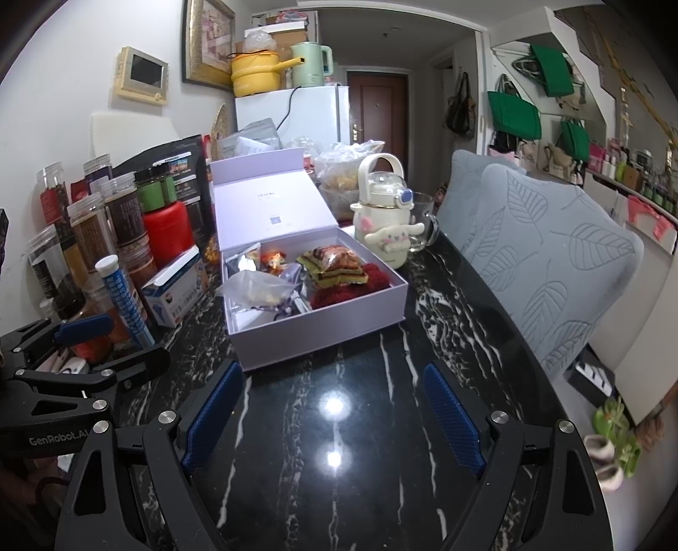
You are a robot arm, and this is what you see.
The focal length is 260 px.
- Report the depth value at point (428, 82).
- About 241.4 centimetres
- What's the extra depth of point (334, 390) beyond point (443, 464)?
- About 8.1 centimetres
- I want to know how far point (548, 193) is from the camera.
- About 38.0 centimetres
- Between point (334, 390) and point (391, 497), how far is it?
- About 12.8 centimetres
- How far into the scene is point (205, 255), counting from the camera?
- About 49.4 centimetres
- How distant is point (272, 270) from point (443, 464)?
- About 35.9 centimetres
